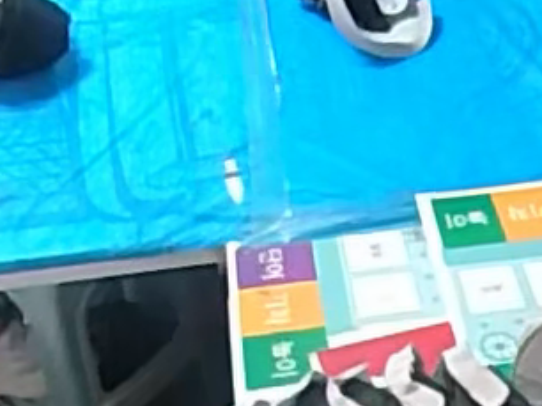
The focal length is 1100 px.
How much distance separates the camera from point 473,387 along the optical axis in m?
0.877

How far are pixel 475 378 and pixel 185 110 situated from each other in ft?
2.478

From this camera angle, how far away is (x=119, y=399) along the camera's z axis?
80.26 inches

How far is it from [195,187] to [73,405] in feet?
2.362

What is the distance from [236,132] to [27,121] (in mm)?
294

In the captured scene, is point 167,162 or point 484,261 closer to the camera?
point 484,261

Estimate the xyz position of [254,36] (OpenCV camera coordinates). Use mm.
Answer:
(-26, -253, 1666)

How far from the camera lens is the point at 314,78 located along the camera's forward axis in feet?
5.179

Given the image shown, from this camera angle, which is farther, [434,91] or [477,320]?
[434,91]

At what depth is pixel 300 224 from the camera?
1264mm

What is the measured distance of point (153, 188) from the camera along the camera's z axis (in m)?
1.376

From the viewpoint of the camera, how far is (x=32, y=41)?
5.182 feet

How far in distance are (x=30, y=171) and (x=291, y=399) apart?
59.3 centimetres

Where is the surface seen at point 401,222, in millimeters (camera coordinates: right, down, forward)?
(149, 22, 1255)

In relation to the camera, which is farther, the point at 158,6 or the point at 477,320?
the point at 158,6

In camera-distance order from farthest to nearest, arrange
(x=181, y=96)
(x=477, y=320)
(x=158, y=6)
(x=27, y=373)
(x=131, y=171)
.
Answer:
(x=27, y=373) > (x=158, y=6) > (x=181, y=96) > (x=131, y=171) > (x=477, y=320)

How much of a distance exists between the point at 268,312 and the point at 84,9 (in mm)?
720

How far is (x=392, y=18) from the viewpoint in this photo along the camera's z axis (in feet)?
5.157

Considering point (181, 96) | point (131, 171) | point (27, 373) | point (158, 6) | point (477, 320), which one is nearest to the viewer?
point (477, 320)

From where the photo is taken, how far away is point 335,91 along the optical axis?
155.9cm

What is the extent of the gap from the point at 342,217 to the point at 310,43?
421 millimetres

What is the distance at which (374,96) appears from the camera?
5.063 feet

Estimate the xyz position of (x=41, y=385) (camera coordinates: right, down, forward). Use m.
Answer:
(-0.385, 0.306, 1.908)
